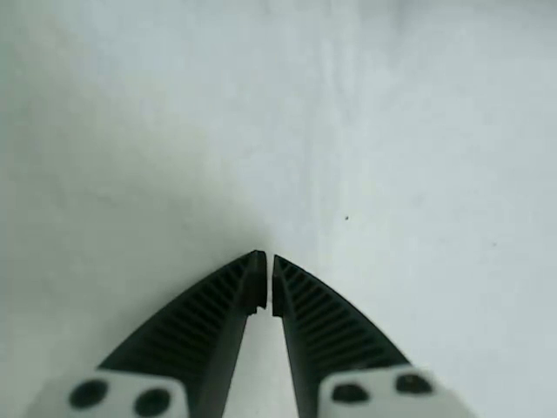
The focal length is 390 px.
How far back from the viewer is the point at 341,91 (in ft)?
0.413

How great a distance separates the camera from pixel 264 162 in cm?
12.5

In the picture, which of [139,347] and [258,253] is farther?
[258,253]

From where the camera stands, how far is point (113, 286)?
4.78 inches

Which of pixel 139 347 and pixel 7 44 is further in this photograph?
pixel 7 44

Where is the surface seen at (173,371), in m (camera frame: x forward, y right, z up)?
(0.082, -0.024, -0.034)

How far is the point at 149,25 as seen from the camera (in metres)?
0.115

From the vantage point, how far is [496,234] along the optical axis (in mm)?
141

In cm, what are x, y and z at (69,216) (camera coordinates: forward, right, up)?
(11.7, -6.5, -0.2)

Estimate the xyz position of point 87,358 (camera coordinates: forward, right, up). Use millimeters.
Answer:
(123, -62, -46)

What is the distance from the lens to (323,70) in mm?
124

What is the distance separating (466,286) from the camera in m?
0.141

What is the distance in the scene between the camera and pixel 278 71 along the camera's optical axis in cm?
12.2

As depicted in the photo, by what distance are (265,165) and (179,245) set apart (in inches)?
1.44

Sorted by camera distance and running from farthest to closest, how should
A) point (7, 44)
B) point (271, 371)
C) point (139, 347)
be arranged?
point (271, 371) > point (7, 44) > point (139, 347)

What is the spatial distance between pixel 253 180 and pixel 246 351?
0.185 feet

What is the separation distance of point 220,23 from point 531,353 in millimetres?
160

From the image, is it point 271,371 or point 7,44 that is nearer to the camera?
point 7,44

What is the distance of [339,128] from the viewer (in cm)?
12.7

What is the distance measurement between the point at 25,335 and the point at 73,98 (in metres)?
0.073

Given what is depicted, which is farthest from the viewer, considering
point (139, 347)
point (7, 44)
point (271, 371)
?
point (271, 371)

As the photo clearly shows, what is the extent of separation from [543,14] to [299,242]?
4.51 inches

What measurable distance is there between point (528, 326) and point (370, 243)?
71 millimetres
